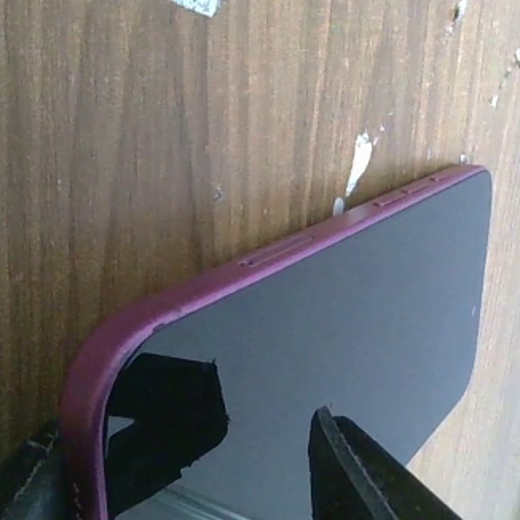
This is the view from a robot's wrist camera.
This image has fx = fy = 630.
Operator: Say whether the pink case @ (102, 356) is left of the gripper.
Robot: yes
